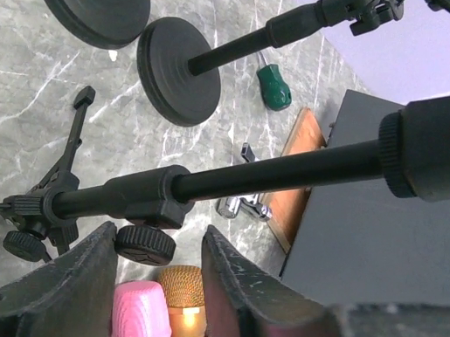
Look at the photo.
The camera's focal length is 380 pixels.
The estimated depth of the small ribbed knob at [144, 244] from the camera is 134 mm.
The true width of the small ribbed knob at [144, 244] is 22 mm.
